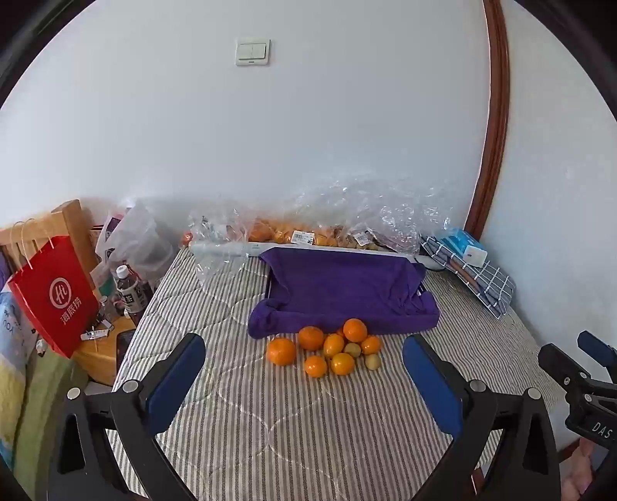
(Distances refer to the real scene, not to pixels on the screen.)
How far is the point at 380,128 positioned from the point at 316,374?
628 millimetres

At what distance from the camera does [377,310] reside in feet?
1.456

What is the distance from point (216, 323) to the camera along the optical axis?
387 millimetres

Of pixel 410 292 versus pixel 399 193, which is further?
pixel 399 193

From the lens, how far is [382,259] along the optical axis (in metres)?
0.555

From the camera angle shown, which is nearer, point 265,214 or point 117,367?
point 117,367

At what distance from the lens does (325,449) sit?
229 millimetres

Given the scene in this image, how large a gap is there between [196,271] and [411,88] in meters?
0.750

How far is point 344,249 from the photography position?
57.2cm

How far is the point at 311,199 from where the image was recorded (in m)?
0.636

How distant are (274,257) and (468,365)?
0.454m

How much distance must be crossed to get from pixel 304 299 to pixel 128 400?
0.405m

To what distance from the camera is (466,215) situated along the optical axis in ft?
2.405

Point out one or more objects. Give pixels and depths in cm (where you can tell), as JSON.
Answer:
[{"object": "red paper bag", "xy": [54, 297]}, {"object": "purple towel", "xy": [339, 293], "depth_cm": 47.7}, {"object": "table", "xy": [270, 443], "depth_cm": 23.0}]

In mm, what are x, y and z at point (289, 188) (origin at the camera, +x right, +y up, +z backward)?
(-43, 221, -643)

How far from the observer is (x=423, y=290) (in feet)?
1.534

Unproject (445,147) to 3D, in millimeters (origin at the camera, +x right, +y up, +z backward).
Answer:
(451, 383, -593)

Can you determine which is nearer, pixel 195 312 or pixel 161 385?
pixel 161 385
